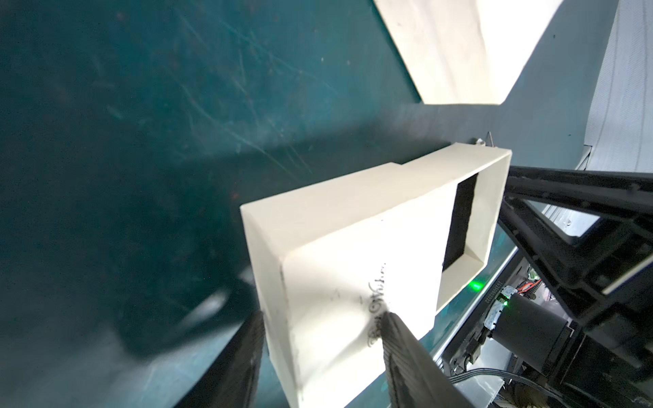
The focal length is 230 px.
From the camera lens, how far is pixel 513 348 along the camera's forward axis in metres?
0.27

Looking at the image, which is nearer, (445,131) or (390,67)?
(390,67)

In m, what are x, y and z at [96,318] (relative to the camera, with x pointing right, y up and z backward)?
(-0.069, -0.034, -0.069)

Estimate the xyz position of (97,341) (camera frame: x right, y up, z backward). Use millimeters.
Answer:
(-71, -41, -71)

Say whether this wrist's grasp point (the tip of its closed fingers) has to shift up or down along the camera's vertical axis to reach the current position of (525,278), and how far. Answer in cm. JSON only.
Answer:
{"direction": "down", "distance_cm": 6.0}

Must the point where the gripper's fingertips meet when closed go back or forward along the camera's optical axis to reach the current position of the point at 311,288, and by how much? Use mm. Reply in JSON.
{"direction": "back", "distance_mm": 27}

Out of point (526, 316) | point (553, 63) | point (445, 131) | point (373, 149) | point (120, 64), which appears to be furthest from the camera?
point (526, 316)

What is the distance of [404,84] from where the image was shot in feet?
0.35

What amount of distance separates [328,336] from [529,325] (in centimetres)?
31.6

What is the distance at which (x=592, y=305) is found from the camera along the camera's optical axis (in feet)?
0.41

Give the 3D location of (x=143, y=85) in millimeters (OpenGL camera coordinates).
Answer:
(-47, 28, -59)

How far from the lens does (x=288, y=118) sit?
0.08 meters

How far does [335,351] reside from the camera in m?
0.08

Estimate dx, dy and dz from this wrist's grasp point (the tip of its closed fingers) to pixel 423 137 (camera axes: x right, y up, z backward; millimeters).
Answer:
(54, 83, -31)

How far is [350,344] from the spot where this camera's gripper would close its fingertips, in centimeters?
1.3

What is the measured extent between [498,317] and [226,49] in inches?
14.39

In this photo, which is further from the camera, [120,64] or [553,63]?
[553,63]

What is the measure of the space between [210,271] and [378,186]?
7.1 cm

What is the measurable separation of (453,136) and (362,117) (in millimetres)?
76

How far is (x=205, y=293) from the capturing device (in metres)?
0.09

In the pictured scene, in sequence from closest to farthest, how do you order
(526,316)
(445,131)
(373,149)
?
(373,149), (445,131), (526,316)

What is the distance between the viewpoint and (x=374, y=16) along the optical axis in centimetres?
8.8

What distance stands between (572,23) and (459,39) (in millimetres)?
203

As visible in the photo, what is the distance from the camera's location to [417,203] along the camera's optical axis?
0.09 metres

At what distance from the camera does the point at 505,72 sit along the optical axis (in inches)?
3.48

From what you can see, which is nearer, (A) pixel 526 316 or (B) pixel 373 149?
(B) pixel 373 149
